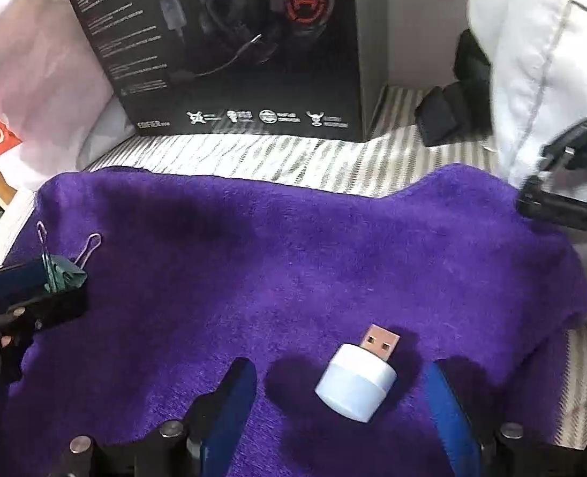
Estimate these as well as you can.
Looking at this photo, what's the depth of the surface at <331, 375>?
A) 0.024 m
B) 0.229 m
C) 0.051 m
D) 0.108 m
D

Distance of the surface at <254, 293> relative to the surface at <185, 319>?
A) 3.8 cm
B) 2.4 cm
A

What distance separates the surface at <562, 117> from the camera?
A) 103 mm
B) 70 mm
B

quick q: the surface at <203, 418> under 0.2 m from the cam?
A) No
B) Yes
B

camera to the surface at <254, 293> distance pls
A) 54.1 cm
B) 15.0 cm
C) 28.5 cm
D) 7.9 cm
B

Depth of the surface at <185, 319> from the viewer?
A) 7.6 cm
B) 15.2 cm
B

